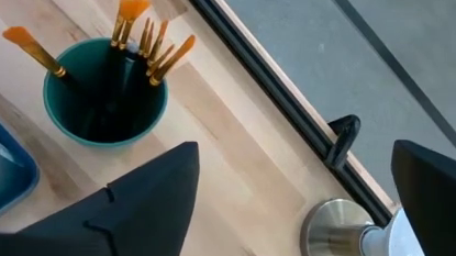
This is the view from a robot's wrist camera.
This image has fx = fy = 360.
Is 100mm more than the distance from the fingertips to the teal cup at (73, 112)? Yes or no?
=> no
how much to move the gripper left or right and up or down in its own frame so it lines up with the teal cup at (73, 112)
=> left by 178mm and down by 61mm
